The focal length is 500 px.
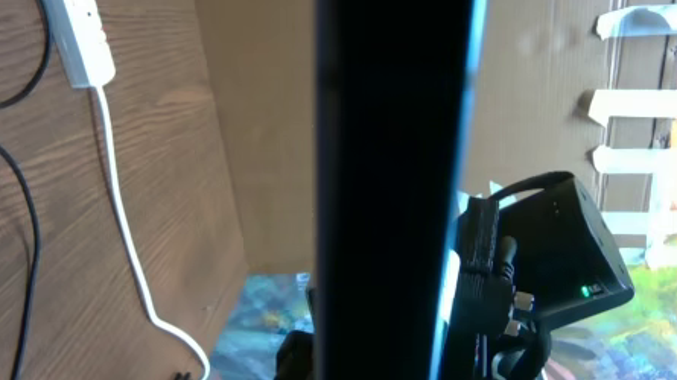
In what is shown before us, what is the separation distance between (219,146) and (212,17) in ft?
0.767

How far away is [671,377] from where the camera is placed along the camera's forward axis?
1.137 m

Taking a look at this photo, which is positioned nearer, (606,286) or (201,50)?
(606,286)

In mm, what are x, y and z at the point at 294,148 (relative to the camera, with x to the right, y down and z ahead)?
(-88, -82, 991)

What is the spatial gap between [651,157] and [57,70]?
1004 mm

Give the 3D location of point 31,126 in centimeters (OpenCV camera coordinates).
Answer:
(-28.5, -5.8, 46.0)

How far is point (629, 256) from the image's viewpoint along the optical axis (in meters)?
1.033

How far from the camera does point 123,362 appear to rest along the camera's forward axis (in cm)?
56.5

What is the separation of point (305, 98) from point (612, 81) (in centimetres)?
56.8

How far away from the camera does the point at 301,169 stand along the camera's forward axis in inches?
39.59

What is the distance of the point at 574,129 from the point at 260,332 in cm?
80.1

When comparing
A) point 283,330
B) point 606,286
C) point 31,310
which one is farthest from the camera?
point 283,330

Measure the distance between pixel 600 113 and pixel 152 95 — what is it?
2.579ft

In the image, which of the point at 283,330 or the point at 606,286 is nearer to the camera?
the point at 606,286

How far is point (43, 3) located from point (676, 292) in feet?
4.081

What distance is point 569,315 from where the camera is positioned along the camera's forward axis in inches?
8.89

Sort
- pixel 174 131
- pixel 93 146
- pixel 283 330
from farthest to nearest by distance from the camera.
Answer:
1. pixel 283 330
2. pixel 174 131
3. pixel 93 146

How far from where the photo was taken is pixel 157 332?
65.2cm

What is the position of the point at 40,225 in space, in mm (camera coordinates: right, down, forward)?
(-277, 34, 456)

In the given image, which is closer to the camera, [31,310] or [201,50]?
[31,310]

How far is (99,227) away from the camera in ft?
1.804

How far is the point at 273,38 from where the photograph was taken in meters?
0.922

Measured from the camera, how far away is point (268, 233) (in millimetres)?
1057
